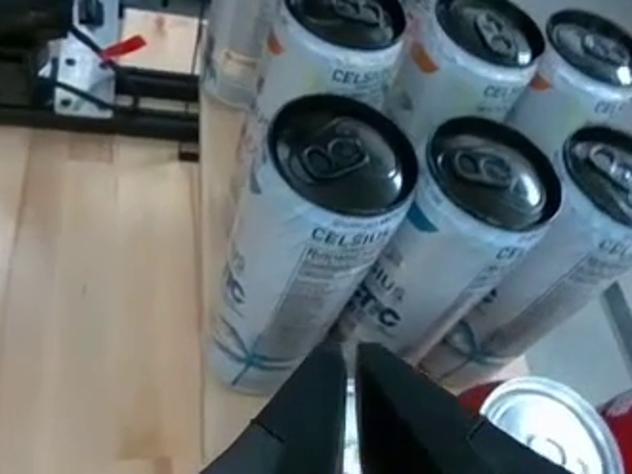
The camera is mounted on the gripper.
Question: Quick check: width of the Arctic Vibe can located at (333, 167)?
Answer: 5.1 centimetres

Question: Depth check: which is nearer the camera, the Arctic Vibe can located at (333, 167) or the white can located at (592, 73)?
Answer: The Arctic Vibe can

